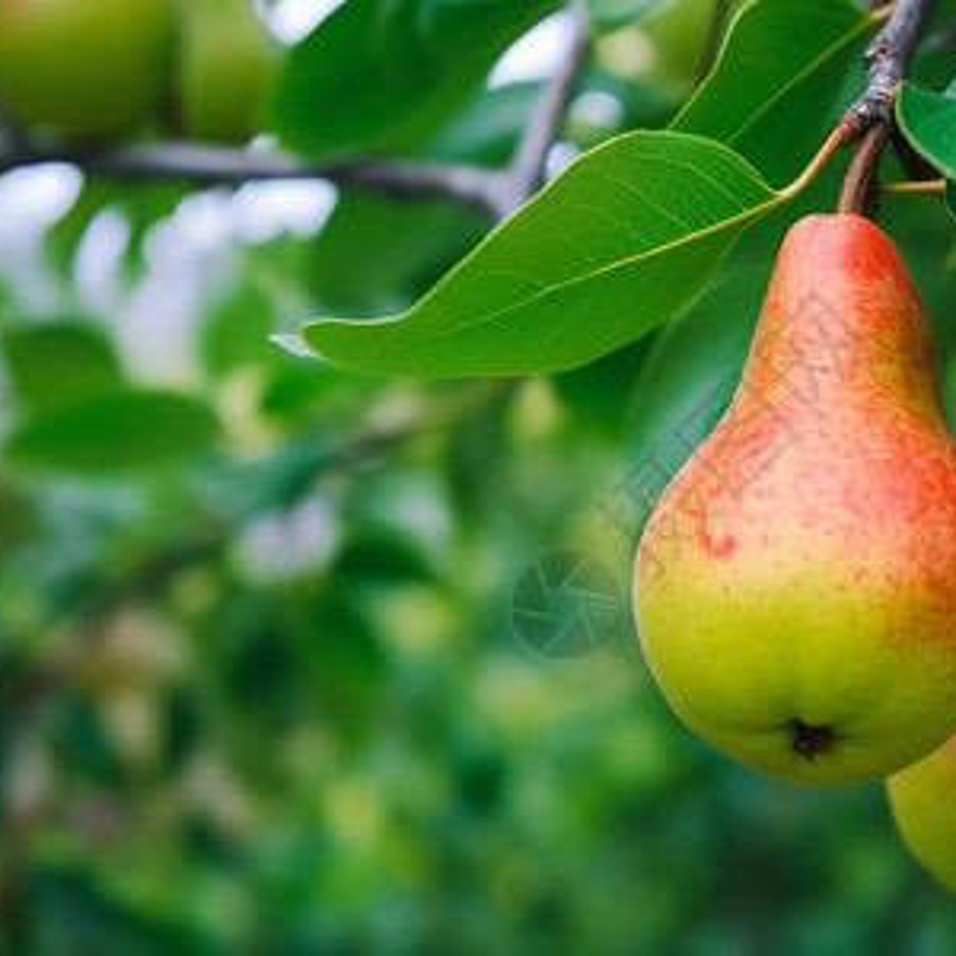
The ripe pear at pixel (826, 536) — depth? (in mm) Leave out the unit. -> 372
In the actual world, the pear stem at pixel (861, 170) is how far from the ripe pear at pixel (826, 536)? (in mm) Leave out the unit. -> 77
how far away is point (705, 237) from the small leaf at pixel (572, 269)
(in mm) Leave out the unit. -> 27
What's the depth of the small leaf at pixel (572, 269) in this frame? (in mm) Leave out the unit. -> 403
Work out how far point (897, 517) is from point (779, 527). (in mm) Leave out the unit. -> 21
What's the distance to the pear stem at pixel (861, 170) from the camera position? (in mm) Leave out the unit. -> 408
